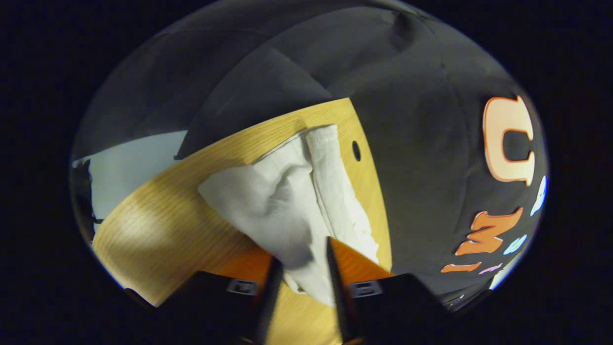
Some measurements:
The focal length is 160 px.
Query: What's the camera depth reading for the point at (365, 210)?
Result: 14.9 in.
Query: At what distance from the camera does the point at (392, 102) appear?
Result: 14.9 in.
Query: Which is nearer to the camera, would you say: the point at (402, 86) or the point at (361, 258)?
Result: The point at (361, 258).
